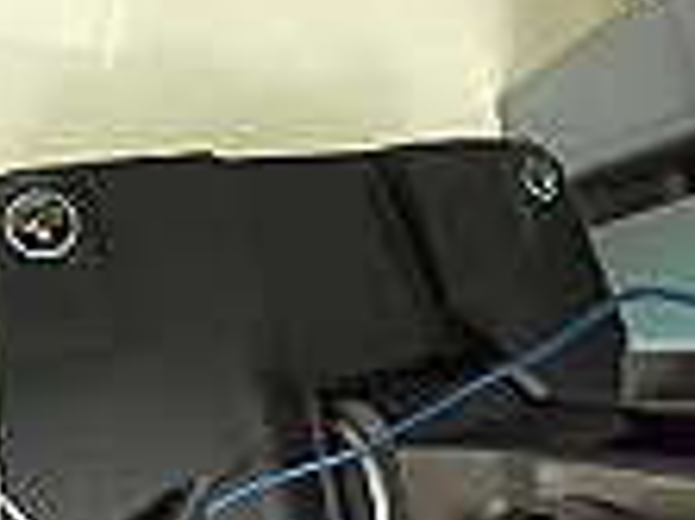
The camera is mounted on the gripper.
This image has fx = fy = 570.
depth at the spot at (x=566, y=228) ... 27.2 in
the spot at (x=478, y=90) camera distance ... 42.6 in
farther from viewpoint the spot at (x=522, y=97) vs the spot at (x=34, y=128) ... the spot at (x=522, y=97)
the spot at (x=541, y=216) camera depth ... 26.6 in
